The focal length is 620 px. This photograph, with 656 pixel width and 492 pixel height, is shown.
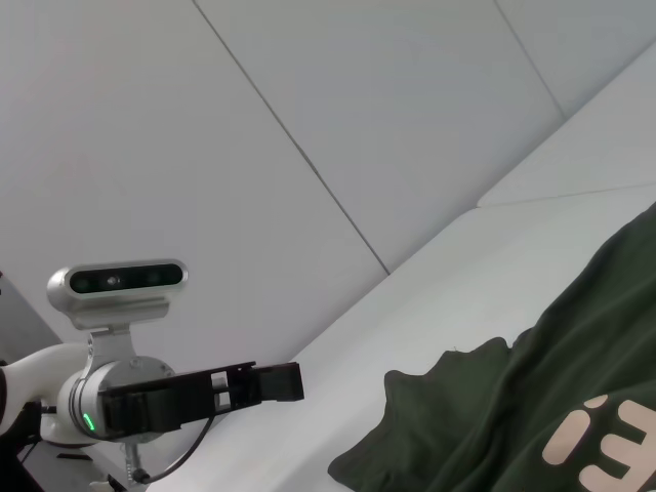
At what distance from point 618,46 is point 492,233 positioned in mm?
484

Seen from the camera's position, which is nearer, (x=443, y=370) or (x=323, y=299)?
(x=443, y=370)

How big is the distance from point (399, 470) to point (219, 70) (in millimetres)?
613

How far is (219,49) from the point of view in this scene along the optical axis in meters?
0.862

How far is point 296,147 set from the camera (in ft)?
2.977

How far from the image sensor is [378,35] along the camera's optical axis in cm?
93.0

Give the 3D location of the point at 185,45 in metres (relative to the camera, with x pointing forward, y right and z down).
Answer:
(0.848, -0.201, -0.276)

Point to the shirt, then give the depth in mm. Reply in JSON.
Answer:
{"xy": [533, 410], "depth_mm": 405}

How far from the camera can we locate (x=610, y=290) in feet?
1.585

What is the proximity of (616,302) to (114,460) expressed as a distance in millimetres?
686

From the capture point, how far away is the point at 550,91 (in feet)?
3.348

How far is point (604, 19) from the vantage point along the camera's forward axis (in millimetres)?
1036

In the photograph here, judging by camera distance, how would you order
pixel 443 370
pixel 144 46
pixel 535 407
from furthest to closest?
pixel 144 46 → pixel 443 370 → pixel 535 407

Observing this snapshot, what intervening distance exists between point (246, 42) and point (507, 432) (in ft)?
2.166

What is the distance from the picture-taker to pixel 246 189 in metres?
0.888

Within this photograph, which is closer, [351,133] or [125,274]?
[125,274]

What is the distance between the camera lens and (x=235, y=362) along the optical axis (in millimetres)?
895

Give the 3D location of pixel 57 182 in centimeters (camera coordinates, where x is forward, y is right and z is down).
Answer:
(81.2, -35.7, -8.6)
